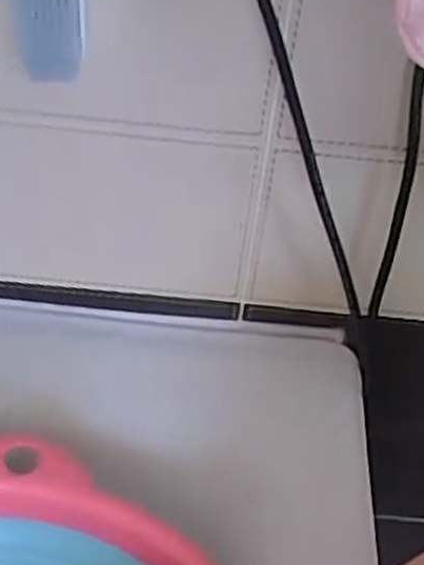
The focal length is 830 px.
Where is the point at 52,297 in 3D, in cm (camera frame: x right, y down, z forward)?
(-12.7, 1.2, 66.4)

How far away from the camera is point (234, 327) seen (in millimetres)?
668

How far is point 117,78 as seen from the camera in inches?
20.33

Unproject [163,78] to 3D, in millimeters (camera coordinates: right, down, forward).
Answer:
(-30, -125, 514)

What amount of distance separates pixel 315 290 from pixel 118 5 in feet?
0.878

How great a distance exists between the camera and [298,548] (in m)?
0.543

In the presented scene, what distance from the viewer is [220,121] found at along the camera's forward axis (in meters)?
0.536

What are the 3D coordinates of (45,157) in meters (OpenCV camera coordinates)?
(-0.113, -0.085, 0.569)

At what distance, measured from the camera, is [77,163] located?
1.875ft

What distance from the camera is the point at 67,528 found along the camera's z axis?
0.524m

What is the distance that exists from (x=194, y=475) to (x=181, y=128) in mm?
236

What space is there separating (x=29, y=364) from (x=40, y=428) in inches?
1.91

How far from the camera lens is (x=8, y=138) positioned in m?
0.560

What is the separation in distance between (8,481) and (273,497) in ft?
0.582

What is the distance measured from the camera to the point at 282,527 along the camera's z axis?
1.816 ft

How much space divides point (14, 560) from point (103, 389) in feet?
0.432

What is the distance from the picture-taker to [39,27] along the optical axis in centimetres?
45.8
